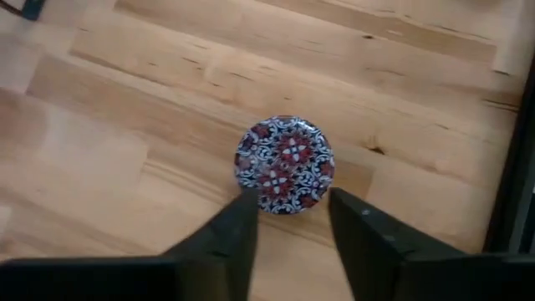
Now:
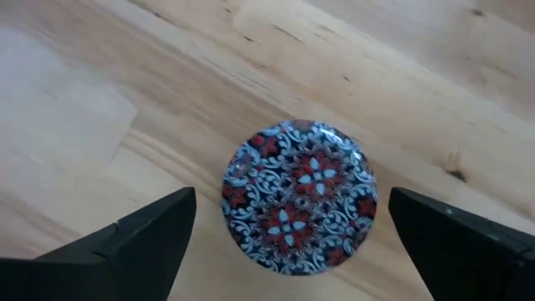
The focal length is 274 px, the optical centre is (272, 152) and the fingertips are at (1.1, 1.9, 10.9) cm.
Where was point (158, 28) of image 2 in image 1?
[154, 89]
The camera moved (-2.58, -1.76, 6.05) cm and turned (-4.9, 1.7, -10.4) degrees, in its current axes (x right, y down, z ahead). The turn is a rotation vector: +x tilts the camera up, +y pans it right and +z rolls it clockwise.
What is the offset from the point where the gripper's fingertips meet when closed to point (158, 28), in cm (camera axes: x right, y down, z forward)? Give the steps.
Same point in image 1: (154, 89)
Lens distortion: small, but the shift is too small to rely on once the turn is undone
Depth ≈ 14.9 cm
Right of the camera = (x − centre x) × depth / focal length = (158 − 272) × 14.9 / 274 = -6.2 cm
Down from the camera = (y − centre y) × depth / focal length = (28 − 152) × 14.9 / 274 = -6.7 cm
Offset = (right, down, depth) − fingertips = (-6.2, -6.7, 14.9) − (1.1, 1.9, 10.9) = (-7.3, -8.6, 4.0) cm
Would the fingertips close on that exact spot? no
